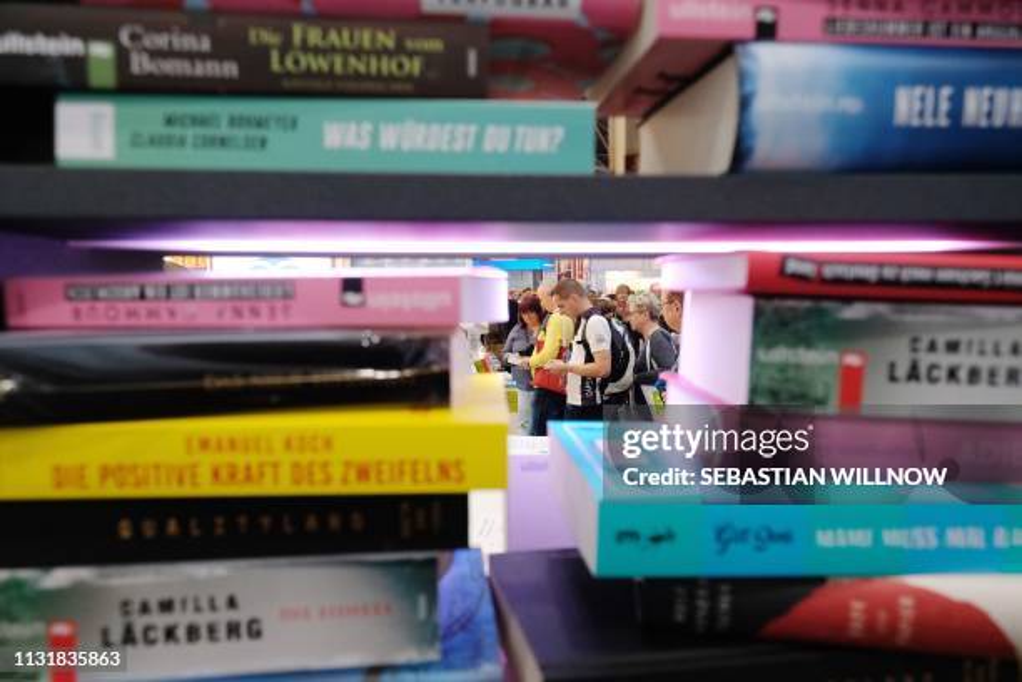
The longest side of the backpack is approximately 0.49 metres.
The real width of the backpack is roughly 0.30 metres.
